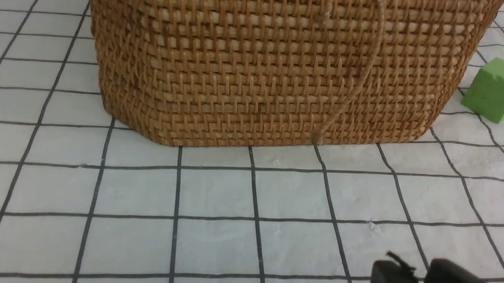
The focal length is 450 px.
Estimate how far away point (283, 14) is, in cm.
24.1
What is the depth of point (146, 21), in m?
0.235
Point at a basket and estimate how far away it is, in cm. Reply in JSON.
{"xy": [286, 70], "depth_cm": 26.5}
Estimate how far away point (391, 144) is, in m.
0.321
